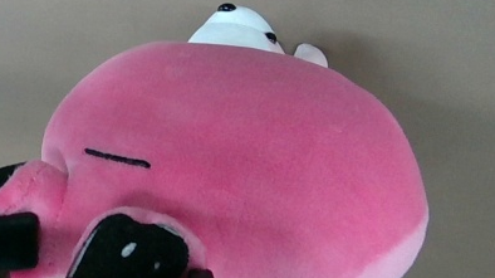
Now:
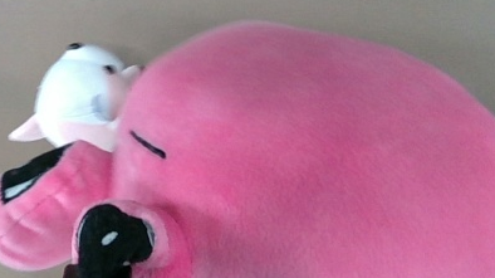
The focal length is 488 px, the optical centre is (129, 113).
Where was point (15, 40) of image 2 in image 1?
[100, 5]
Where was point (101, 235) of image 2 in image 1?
moved
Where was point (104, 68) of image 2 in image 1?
[267, 36]
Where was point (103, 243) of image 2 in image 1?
moved
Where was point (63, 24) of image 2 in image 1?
out of view
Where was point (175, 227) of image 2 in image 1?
moved
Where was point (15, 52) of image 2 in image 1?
[99, 19]
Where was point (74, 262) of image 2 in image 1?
on the gripper
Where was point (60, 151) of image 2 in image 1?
moved
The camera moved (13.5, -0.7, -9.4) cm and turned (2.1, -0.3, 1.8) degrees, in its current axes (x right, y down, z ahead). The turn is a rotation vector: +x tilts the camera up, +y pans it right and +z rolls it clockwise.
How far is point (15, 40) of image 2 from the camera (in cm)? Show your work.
Same point in image 1: (100, 5)
Lens distortion: small
Corrected for the turn = (100, 5) rotated by (-2.1, 0.3, -1.8) degrees = (100, 25)
Parallax in x = 100 - 15 = 85 px
Pixels from centre = 100 - 129 = -29 px
Depth = (focal length × move right - pixels from centre × move ahead) / parallax = (488 × 13.5 - (-29) × (-9.4)) / 85 = (6588 - 272.6) / 85 = 6315.4 / 85 = 74.3 cm
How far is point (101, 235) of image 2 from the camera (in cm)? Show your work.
Same point in image 1: it moved, so can't triangulate
Estimated depth ≈ 14.7 cm
